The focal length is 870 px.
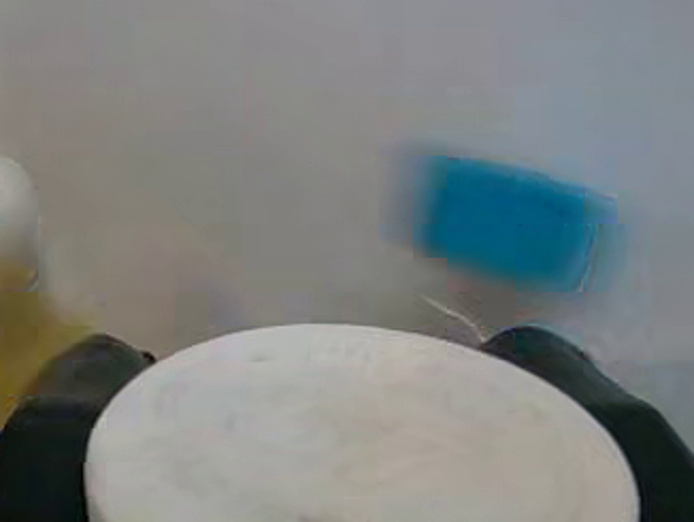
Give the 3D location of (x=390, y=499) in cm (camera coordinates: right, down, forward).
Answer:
(0.3, 1.6, 5.8)

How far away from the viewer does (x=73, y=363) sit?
7.7cm

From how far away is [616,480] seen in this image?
6.3 centimetres

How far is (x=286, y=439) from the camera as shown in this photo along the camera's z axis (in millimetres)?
62

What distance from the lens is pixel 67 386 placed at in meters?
0.072

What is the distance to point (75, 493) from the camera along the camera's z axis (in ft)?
0.197

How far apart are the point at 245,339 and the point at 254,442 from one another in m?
0.015

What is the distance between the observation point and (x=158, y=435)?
0.061 metres

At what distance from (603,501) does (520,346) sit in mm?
30

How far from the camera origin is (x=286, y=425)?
0.208 feet

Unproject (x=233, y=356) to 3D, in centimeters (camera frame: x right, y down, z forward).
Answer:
(-1.0, 0.8, 7.2)

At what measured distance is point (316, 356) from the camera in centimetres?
7.3

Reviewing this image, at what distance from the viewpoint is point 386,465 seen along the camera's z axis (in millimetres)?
61

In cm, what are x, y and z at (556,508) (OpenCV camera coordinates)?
(1.4, 1.7, 5.9)
